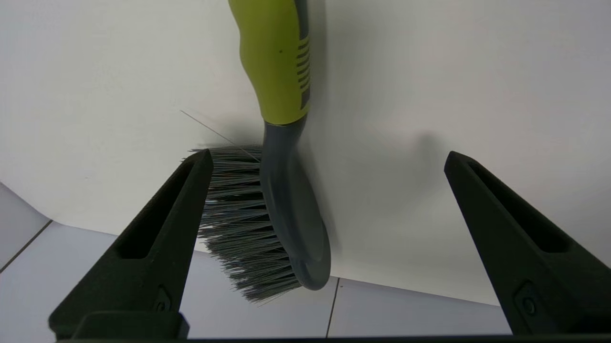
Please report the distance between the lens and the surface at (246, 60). 12.0 cm
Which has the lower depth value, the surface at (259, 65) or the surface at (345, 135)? the surface at (259, 65)
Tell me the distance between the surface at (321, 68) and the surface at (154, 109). 12.0 cm
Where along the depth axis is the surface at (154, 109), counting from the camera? 19.9 cm
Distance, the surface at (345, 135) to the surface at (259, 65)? 6.7 cm
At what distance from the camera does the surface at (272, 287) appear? 22.9 cm
